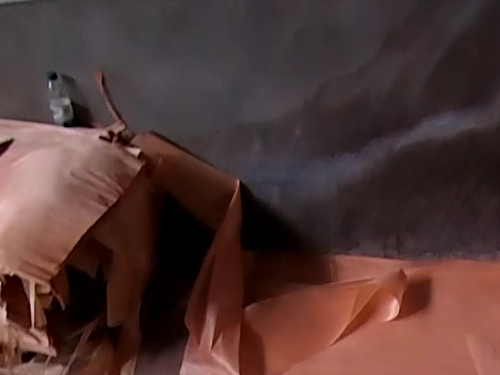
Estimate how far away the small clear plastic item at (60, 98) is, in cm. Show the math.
Edges: (55, 71), (64, 126)
Physical size ≈ 17.4 cm
Size in pixels = √((64 − 55)² + (126 − 71)²) = 56 px
Focal length ≈ 430 px
Distance = focal length × physical size ÷ size in pixels = 430 × 17.4 ÷ 56 = 133.6 cm
